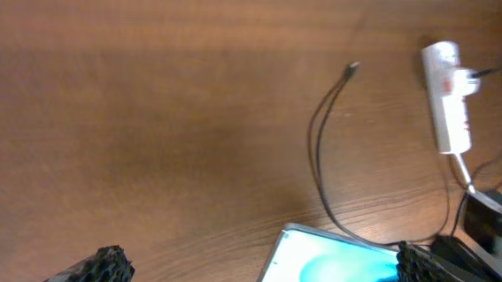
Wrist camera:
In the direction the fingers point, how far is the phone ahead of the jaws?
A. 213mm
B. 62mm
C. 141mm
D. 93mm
D. 93mm
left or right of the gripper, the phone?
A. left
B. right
B. right
